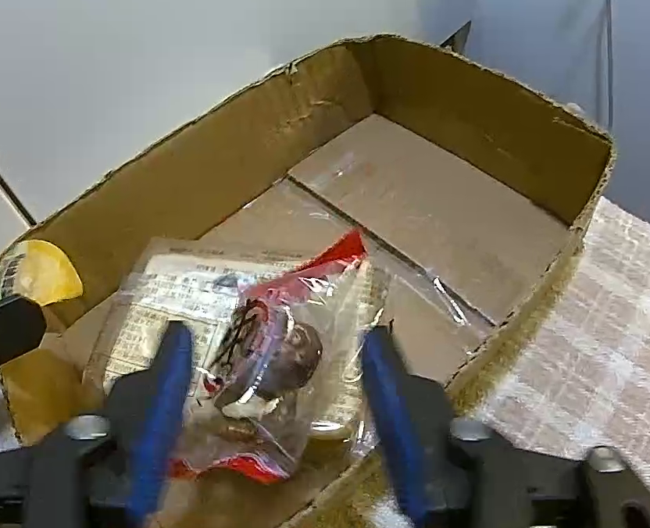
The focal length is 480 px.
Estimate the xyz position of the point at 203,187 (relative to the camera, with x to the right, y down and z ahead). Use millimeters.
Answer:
(-64, -41, 248)

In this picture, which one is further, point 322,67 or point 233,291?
point 322,67

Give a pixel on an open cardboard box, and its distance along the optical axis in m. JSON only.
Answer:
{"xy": [466, 96], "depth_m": 0.242}

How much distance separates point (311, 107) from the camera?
0.886 ft

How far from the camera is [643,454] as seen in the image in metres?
0.16

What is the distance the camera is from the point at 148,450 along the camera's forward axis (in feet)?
0.25

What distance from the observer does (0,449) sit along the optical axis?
0.19 meters

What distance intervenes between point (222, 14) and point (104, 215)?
192 millimetres

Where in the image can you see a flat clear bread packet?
(153, 299)

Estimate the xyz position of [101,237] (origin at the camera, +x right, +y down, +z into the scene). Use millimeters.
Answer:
(-111, -12, 221)

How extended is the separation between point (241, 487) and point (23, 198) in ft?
0.75

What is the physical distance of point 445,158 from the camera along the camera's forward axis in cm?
27.0

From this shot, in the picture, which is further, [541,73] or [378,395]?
[541,73]

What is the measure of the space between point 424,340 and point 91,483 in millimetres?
164

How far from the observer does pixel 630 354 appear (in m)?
0.19

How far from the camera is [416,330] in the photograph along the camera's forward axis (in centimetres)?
21.1

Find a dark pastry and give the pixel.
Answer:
(269, 354)

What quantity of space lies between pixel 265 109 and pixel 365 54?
0.07 m

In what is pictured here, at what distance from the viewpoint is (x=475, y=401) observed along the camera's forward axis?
19.2 centimetres

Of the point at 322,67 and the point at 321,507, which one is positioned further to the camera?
the point at 322,67
